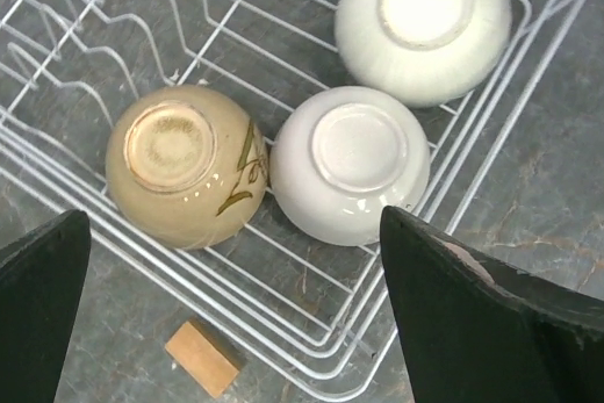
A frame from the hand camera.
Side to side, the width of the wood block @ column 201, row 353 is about 3.0 centimeters.
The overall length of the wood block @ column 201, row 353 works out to 4.9 centimeters.
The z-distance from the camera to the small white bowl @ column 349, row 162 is 30.9 centimeters.
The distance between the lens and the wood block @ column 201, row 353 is 34.0 centimeters.
